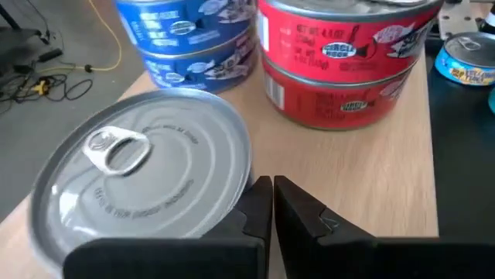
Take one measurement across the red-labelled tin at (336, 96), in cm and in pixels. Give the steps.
Physical span ≈ 6.8 cm
Opposite edges: (266, 92), (396, 100)
Span in the image = √((396 − 266)² + (100 − 92)²) = 130 px
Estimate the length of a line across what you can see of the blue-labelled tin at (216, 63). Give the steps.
Physical span ≈ 7.2 cm
Opposite edges: (151, 77), (256, 56)
Span in the image = √((256 − 151)² + (77 − 56)²) = 107 px
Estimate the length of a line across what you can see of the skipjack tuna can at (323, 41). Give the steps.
Physical span ≈ 7.1 cm
Opposite edges: (261, 41), (423, 41)
Span in the image = 423 − 261 = 162 px
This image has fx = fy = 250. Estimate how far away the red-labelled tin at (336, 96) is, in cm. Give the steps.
Depth = focal length × physical span ÷ span in the image = 250 × 6.8 ÷ 130 = 13.1 cm
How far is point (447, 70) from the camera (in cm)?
34.8
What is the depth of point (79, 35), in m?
2.413
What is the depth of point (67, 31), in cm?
249.3
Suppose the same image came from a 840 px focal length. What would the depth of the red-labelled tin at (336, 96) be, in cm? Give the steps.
Depth = focal length × physical span ÷ span in the image = 840 × 6.8 ÷ 130 = 43.9 cm
